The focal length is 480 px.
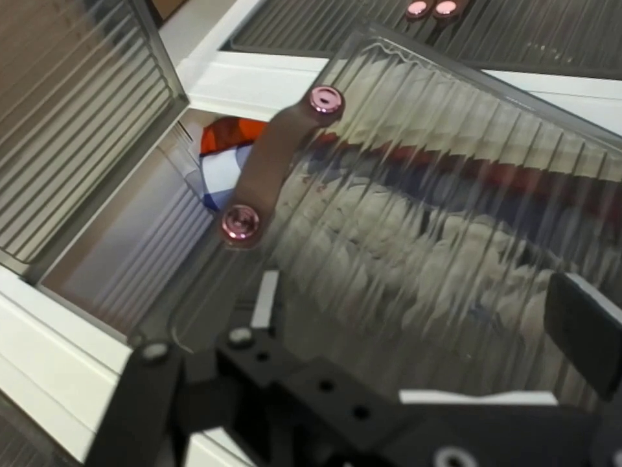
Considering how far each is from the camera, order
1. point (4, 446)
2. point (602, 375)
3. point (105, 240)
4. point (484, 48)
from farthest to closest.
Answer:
point (105, 240) > point (484, 48) > point (4, 446) > point (602, 375)

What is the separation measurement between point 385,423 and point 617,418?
0.132 ft

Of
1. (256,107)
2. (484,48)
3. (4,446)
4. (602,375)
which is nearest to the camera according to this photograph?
(602,375)

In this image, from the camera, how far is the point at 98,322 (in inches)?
12.72

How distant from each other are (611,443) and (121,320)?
491 mm

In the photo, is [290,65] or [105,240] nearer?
[290,65]

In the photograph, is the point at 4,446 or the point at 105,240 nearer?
the point at 4,446

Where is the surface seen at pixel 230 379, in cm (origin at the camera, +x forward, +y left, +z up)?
(11.1, 1.9, -3.4)

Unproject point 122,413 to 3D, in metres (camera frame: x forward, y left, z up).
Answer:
(0.091, 0.036, -0.034)

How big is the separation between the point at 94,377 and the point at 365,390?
0.814ft

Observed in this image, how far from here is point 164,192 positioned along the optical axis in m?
0.515

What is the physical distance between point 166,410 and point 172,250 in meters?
0.470

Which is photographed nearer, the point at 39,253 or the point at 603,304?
the point at 603,304

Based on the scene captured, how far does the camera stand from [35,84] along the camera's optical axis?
0.322 meters

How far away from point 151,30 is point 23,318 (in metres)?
0.239

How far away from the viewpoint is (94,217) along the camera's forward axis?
15.98 inches

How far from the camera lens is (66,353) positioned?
1.006 feet

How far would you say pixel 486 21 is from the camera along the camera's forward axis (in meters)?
0.348

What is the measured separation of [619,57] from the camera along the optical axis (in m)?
0.286

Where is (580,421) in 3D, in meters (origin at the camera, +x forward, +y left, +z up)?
(0.090, -0.052, -0.036)

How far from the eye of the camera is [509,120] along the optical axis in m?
0.284

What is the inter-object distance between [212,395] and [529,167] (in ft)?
0.759

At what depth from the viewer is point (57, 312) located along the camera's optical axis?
0.330 metres
